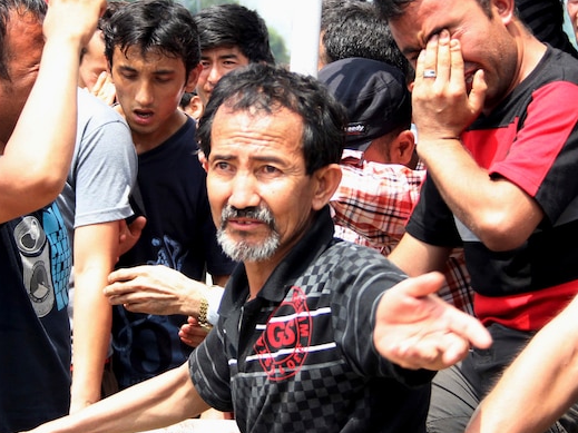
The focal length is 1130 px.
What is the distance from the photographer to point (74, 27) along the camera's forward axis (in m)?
3.06

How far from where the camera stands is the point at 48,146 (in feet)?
9.32

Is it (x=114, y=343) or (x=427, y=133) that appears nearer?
(x=427, y=133)

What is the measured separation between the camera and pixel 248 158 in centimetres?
245

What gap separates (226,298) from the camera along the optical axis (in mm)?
2637

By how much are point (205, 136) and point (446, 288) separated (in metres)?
1.07

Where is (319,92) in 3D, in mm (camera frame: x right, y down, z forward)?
(68, -281, 2555)

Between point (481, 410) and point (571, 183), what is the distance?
2.30ft

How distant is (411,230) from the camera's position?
10.6 ft

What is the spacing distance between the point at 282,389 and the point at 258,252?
0.30m

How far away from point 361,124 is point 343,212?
1.59 feet

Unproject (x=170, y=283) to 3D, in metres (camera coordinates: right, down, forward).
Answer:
(-0.35, 0.20, 3.33)

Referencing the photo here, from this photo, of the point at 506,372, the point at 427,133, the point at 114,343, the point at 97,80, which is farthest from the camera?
the point at 97,80

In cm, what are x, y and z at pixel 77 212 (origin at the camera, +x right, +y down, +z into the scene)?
(-65, -1, 349)

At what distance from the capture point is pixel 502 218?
269cm

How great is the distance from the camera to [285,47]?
6464 centimetres

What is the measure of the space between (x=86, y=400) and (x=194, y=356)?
2.11ft

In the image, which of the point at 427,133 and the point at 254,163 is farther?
the point at 427,133

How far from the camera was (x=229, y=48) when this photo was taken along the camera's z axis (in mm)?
4801

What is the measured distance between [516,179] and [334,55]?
165cm

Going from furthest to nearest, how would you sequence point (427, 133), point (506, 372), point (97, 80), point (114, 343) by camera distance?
1. point (97, 80)
2. point (114, 343)
3. point (427, 133)
4. point (506, 372)

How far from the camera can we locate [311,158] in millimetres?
2484

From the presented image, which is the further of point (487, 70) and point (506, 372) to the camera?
point (487, 70)
